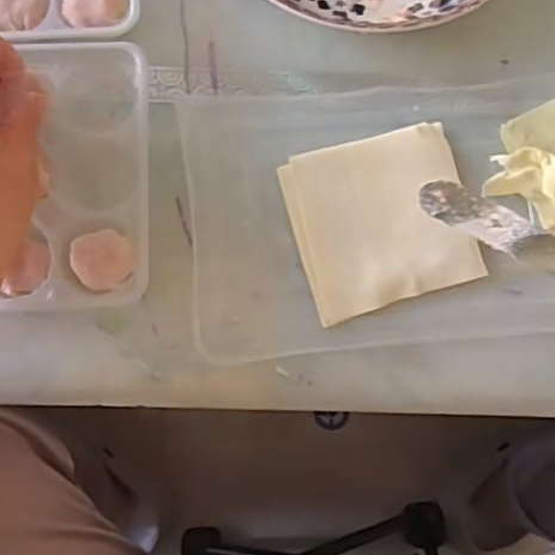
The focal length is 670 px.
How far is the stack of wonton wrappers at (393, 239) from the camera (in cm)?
35.7
